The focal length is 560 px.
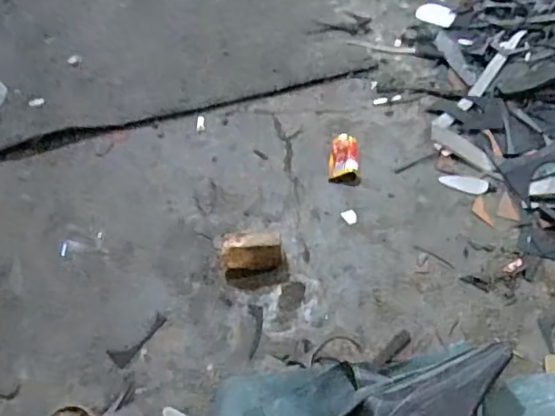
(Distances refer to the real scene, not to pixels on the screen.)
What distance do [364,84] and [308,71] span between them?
11.2 centimetres

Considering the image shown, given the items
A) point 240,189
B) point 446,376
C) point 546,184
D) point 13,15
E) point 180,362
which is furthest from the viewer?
point 13,15

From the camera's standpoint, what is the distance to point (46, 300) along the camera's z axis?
785mm

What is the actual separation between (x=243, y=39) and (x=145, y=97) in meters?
0.25

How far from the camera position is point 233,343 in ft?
2.28

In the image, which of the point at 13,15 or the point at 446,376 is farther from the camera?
the point at 13,15

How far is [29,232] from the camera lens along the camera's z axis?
0.86 meters

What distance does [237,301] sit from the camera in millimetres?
744

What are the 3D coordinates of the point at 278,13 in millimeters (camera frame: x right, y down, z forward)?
(12, -406, 1233)

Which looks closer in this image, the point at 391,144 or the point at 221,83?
the point at 391,144

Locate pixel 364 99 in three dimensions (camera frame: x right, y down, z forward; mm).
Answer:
(159, -192, 1010)

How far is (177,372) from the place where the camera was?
68.1 centimetres

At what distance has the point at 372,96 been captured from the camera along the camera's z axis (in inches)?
39.88

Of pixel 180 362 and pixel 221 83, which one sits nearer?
pixel 180 362

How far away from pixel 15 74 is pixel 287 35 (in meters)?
0.51

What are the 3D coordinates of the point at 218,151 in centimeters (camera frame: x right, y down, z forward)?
(-9.0, -8.9, 95.3)

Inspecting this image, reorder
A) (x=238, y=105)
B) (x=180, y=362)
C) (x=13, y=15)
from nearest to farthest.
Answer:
(x=180, y=362), (x=238, y=105), (x=13, y=15)

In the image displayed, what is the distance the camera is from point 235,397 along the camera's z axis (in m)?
0.63

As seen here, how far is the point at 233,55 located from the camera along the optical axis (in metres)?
1.14

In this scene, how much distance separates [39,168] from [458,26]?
0.81 meters

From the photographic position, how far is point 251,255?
74.2 cm

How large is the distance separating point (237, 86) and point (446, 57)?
1.294ft

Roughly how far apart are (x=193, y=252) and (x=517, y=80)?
0.62 meters
